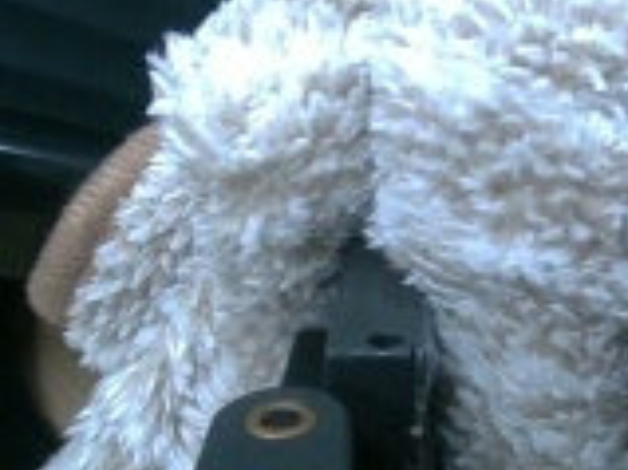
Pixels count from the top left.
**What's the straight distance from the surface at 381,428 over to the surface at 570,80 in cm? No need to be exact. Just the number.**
4

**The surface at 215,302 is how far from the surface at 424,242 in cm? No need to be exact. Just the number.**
3

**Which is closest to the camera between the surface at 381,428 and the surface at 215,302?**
surface at 381,428

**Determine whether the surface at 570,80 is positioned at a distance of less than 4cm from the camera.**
No.

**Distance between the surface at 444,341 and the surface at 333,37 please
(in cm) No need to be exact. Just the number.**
4

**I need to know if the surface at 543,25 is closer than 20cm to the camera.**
Yes.

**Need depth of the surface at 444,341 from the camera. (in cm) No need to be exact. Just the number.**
9

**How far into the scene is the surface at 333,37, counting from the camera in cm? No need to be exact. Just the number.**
10

